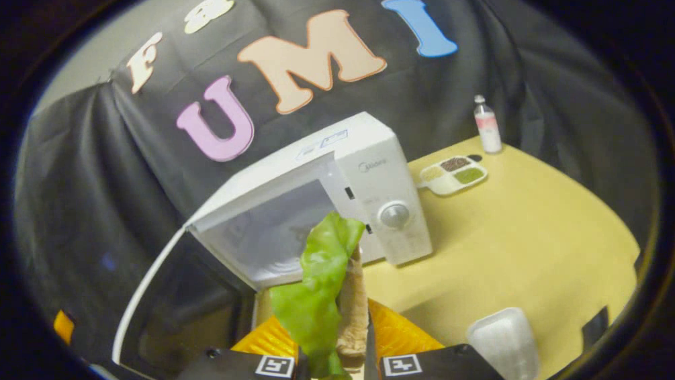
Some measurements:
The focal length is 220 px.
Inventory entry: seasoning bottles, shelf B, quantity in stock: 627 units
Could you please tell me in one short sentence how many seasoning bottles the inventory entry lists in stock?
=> The inventory entry lists 627 units in stock.
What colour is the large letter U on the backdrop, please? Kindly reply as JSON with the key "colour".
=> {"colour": "purple"}
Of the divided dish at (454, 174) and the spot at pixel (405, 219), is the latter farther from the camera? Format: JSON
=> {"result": false}
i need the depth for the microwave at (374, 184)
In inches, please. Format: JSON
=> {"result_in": 10.8}
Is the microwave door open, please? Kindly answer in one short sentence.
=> Yes, the microwave door is open.
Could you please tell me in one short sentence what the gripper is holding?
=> The gripper is holding something with a green, leafy piece and a light brown part.
